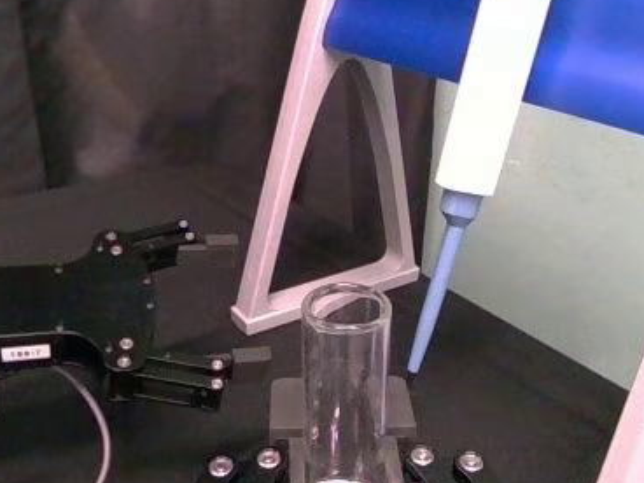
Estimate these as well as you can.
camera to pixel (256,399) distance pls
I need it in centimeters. 45.0 centimeters
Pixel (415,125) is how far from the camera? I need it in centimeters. 92.5 centimeters
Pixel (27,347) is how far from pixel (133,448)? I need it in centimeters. 12.4 centimeters
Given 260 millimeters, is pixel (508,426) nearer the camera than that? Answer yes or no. no
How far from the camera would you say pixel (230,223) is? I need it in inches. 26.5 inches
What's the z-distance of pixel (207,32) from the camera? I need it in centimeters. 75.3 centimeters
